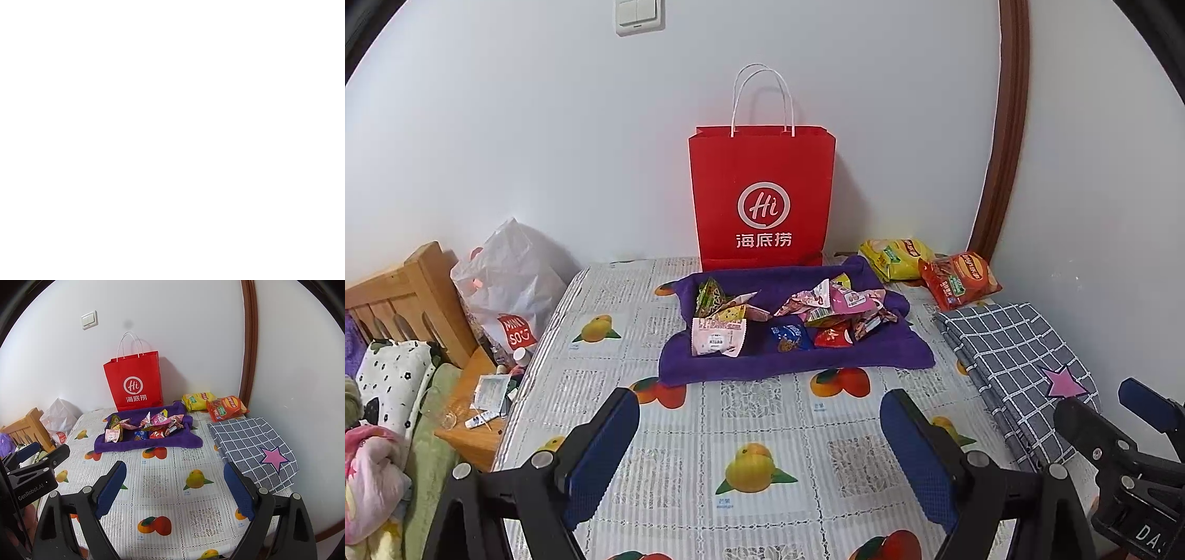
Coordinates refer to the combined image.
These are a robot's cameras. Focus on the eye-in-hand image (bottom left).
- distance camera the fruit-print tablecloth at pixel [161, 487]
- 338 millimetres.
- Tell me the distance from the viewpoint to the folded grey checked cloth at pixel [248, 443].
- 408 millimetres.
- Please tell me the depth of the red paper bag at pixel [135, 381] as seen from the camera.
- 513 millimetres.
- Can you measure the purple towel at pixel [183, 441] to the red paper bag at pixel [135, 381]?
- 316 millimetres.
- How far is the yellow chip bag at pixel [197, 400] to the fruit-print tablecloth at pixel [161, 487]?
- 414 millimetres.
- Along the viewing direction, how far away is the purple towel at pixel [183, 441]?
- 439 millimetres.
- What depth does the camera see the point at [174, 515] at?
- 273 millimetres.
